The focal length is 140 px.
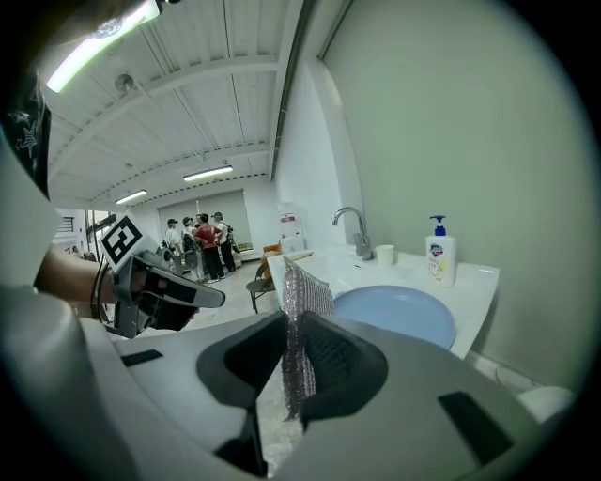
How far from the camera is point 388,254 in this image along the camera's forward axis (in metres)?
0.493

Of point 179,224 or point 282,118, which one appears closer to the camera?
point 282,118

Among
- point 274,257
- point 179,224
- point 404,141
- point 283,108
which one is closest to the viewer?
point 404,141

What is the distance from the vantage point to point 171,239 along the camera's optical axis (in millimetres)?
2557

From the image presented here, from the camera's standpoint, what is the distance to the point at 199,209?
3.754 metres

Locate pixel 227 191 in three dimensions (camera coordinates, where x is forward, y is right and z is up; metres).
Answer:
(3.840, -2.072, 1.460)

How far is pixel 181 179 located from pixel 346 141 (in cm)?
428.7

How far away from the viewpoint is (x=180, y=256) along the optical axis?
2708 millimetres

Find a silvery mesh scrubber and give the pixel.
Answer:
(302, 311)

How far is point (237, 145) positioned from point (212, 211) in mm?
2132

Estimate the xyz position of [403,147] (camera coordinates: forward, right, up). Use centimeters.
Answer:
(50.7, 49.7, 43.5)

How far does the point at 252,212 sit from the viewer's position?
4004 mm

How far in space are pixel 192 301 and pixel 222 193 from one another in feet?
14.794

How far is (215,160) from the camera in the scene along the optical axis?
2614 mm

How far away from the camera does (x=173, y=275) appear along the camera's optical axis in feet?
0.466

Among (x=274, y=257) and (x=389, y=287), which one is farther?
(x=274, y=257)

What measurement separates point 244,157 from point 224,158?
1.898 ft

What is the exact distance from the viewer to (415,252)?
1.832 ft
